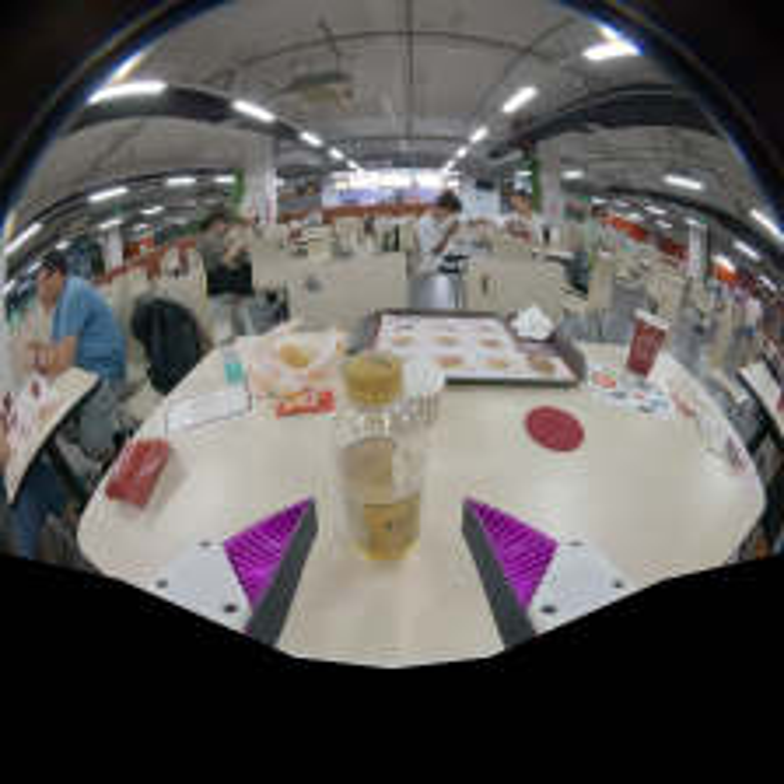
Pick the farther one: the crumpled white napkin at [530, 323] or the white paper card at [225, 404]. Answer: The crumpled white napkin lies farther out.
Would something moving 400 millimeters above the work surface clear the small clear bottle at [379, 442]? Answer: yes
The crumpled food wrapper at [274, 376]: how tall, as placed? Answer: Its top is 70 millimeters up.
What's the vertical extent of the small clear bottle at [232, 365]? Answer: It stands 70 millimeters high.
